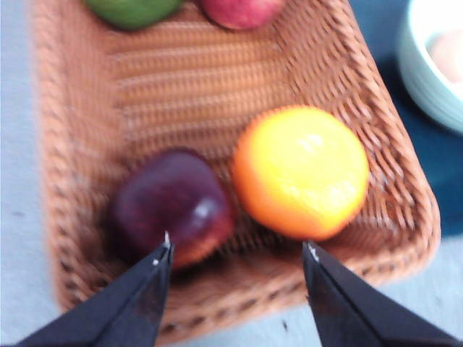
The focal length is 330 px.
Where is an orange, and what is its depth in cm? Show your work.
Pixel: (299, 169)
Endpoints: (238, 140), (362, 202)
Size in pixels = √((362 - 238)² + (202 - 140)²) = 139 px
Actual size ≈ 7.7 cm
Distance from the camera = focal length × actual size / size in pixels = 330 × 7.7 / 139 = 18.3 cm
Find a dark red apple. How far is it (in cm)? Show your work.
Pixel: (176, 196)
Endpoints: (118, 252), (217, 178)
Size in pixels = √((217 - 118)² + (252 - 178)²) = 124 px
Actual size ≈ 6.0 cm
Distance from the camera = focal length × actual size / size in pixels = 330 × 6.0 / 124 = 16.0 cm
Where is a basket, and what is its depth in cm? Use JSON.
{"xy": [184, 81], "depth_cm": 24.8}
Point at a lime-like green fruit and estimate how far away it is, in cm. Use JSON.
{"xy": [129, 14], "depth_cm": 22.5}
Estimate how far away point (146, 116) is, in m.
0.233
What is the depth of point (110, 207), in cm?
16.3
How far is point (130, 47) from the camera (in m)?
0.250
